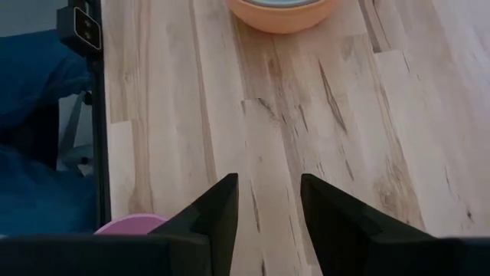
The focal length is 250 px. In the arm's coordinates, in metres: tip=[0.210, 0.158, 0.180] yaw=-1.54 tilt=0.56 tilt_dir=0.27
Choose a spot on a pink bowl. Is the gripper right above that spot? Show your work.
Pink bowl: pixel (135, 225)
Where the gripper would land: (278, 184)
Gap right in the image ≈ -0.137 m
Gap up in the image ≈ -0.040 m
Image right, in the arm's axes = (cos(yaw), sin(yaw)) = (cos(-1.54), sin(-1.54)) = (0.031, -1.000)
Image up, in the arm's axes = (-sin(yaw), cos(yaw)) = (1.000, 0.031)
Move = gap right × image right + gap up × image up = -0.137 × (0.031, -1.000) + (-0.040) × (1.000, 0.031) = (-0.044, 0.136) m
Goal = tip + move = (0.210, 0.158) + (-0.044, 0.136) = (0.166, 0.294) m
Length of the move = √((-0.044)² + 0.136²) = 0.143 m
Lined up (within 0.02 m)? 0.143 ≥ 0.02, so no
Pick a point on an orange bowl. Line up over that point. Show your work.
Orange bowl: pixel (276, 20)
Where the gripper would land: (278, 184)
Gap right in the image ≈ 0.003 m
Gap up in the image ≈ 0.171 m
Image right, in the arm's axes = (cos(yaw), sin(yaw)) = (cos(-1.54), sin(-1.54)) = (0.031, -1.000)
Image up, in the arm's axes = (-sin(yaw), cos(yaw)) = (1.000, 0.031)
Move = gap right × image right + gap up × image up = 0.003 × (0.031, -1.000) + 0.171 × (1.000, 0.031) = (0.171, 0.002) m
Goal = tip + move = (0.210, 0.158) + (0.171, 0.002) = (0.381, 0.160) m
Length of the move = √(0.171² + 0.002²) = 0.171 m
Already lined up (within 0.02 m)? 0.171 ≥ 0.02, so no
